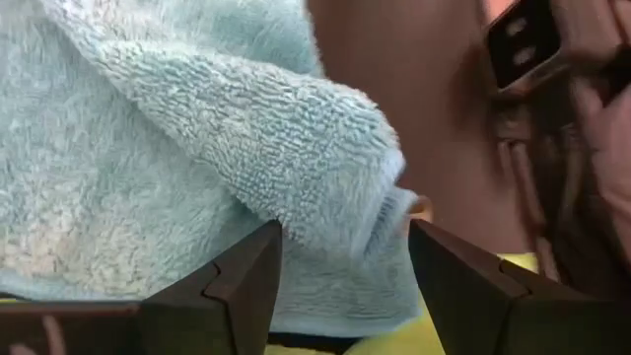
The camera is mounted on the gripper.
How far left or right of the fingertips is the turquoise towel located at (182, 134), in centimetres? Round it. 6 cm to the left
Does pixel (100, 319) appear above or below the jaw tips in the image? below
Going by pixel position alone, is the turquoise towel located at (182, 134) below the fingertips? no
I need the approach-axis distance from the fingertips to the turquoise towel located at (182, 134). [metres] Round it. 0.02 m
